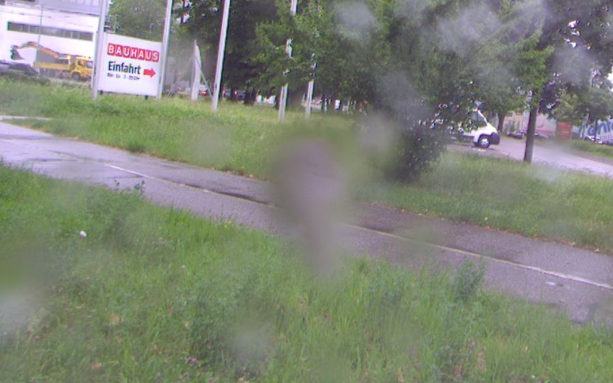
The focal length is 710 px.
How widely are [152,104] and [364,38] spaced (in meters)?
14.5

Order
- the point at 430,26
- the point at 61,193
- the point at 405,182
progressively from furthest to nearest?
the point at 405,182 → the point at 430,26 → the point at 61,193

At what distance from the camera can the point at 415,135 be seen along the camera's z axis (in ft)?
44.1

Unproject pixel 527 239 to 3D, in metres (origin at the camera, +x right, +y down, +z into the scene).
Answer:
(2.98, 0.64, 9.36)

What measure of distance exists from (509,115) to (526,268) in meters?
5.44

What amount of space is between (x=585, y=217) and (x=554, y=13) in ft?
24.0

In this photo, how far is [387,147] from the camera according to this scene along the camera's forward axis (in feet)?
44.9

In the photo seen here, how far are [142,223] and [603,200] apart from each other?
8.77 m

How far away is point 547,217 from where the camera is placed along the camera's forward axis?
10707mm

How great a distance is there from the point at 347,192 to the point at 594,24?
961 centimetres

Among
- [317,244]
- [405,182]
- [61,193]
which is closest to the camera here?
[317,244]

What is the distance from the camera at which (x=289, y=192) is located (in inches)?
469

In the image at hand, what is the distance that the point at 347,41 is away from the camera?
37.1 feet

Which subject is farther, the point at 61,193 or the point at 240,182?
the point at 240,182

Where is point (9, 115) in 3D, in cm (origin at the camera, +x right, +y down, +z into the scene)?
(-772, -199, 2098)

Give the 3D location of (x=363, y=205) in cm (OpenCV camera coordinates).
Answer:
(90, 21, 1127)

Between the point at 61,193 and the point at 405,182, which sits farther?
the point at 405,182

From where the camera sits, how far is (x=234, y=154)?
50.5 feet

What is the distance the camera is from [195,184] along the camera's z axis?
11729mm

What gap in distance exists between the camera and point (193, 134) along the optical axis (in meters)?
17.2

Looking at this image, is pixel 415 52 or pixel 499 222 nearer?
pixel 499 222

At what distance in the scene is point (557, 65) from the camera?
17.0 metres

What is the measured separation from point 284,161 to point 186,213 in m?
7.30
